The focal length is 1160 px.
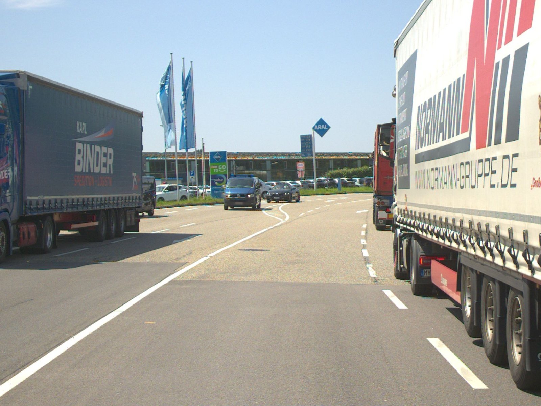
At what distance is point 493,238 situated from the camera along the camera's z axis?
9.76m

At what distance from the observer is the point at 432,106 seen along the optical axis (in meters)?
14.4

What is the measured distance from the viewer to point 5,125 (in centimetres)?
2351

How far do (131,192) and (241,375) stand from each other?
25692mm

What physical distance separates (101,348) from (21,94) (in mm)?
13856

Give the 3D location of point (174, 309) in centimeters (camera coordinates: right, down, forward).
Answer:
(-124, 136, 1491)

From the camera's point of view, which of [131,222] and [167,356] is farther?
[131,222]

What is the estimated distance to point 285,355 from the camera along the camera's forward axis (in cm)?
1080

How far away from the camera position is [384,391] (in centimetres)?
880

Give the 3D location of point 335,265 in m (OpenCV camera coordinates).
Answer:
(1.32, 1.27, 23.60)

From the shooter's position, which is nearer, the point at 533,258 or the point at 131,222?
the point at 533,258

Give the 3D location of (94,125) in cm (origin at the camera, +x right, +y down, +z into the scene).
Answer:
(-459, -202, 3031)

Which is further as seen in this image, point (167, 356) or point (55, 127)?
point (55, 127)

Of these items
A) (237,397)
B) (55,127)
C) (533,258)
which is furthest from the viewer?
(55,127)

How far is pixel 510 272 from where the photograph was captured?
9.10 m

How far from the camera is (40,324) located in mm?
13225

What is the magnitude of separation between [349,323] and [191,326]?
1.85m

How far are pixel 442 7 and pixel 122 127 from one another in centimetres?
2105

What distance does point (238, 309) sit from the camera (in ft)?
49.5

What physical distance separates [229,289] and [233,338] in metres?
5.93

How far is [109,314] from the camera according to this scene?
1430cm

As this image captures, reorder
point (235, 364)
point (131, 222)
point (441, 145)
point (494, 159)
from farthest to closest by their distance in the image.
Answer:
point (131, 222)
point (441, 145)
point (235, 364)
point (494, 159)

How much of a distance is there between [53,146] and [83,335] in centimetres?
1457
